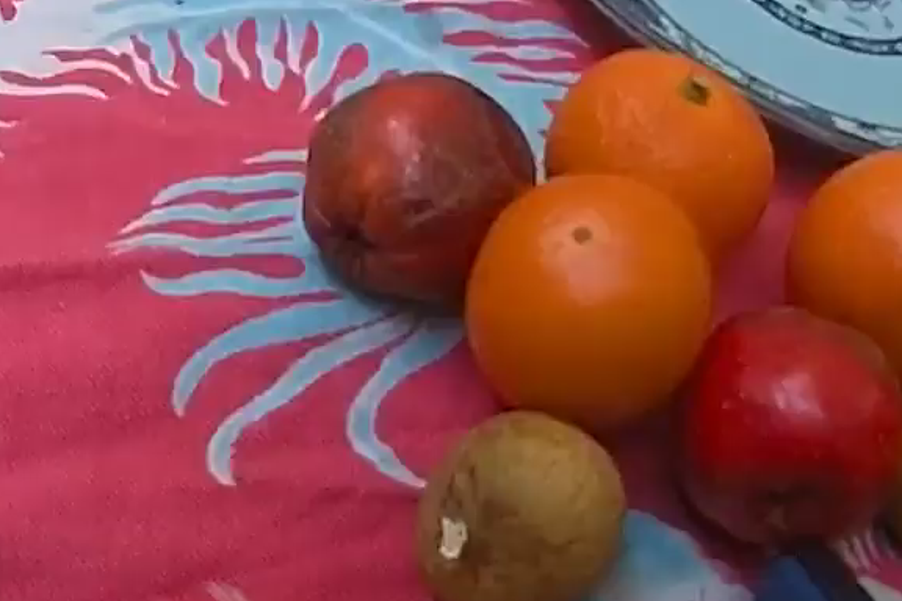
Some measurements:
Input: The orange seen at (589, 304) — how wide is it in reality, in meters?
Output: ~0.029 m
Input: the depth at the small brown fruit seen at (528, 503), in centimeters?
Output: ~10.0 cm
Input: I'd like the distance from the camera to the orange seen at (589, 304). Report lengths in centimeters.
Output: ~10.4 cm
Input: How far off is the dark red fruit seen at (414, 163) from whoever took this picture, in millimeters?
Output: ~121 mm
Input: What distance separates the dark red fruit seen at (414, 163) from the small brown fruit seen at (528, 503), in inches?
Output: ~1.8 in
